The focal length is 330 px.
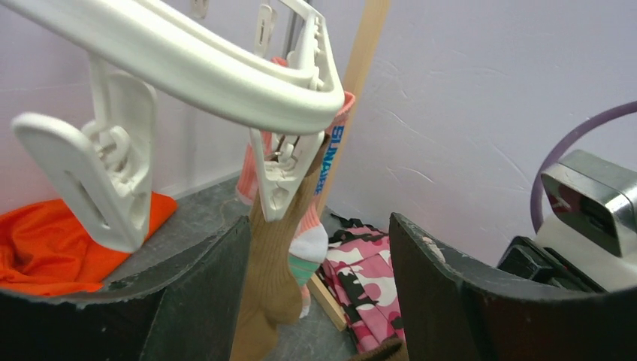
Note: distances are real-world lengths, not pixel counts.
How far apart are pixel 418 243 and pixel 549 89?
18.96 inches

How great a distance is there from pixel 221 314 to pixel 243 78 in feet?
0.250

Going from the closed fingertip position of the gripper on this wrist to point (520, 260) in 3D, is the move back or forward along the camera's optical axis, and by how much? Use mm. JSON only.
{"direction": "forward", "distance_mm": 32}

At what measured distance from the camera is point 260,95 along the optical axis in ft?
0.245

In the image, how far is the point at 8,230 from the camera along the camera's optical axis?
17.23 inches

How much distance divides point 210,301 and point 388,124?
0.571m

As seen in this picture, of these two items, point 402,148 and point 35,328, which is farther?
point 402,148

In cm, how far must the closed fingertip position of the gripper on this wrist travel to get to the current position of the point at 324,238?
25.5

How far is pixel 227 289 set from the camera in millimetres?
112

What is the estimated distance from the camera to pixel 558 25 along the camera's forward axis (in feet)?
1.416

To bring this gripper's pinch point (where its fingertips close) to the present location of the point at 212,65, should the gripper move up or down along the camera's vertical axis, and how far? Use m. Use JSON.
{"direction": "up", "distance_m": 0.043}

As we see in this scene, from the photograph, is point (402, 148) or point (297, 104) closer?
point (297, 104)

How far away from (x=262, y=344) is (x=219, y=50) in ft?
1.001

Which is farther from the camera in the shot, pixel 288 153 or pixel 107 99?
pixel 288 153

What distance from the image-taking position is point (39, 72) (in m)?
0.395

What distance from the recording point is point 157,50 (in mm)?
63

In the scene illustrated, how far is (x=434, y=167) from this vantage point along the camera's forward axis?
59.7 centimetres

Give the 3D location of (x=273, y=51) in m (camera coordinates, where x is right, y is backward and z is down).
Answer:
(-0.105, -0.669, -0.269)

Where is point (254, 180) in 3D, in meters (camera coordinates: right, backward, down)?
(-0.087, -0.408, -0.002)

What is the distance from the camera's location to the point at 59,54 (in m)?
0.402

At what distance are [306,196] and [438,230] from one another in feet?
1.483

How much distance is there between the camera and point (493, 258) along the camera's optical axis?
1.923 ft

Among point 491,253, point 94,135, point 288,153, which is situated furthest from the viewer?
point 491,253

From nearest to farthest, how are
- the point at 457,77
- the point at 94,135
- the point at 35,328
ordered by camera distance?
the point at 35,328
the point at 94,135
the point at 457,77

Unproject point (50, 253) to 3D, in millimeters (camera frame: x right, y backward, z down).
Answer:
(-374, -441, 98)

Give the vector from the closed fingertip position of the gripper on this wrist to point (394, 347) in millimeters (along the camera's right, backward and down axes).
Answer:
(38, -16, 66)

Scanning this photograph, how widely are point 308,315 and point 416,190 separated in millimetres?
309
